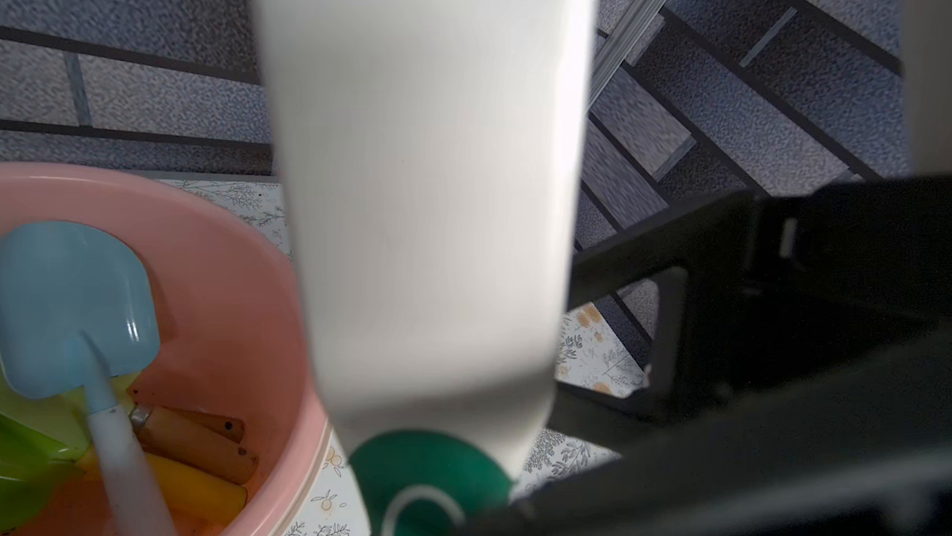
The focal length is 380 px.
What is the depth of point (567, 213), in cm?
4.9
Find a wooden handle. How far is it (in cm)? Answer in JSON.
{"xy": [182, 439], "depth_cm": 24.3}
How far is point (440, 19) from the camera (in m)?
0.040
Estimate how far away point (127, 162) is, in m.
0.444
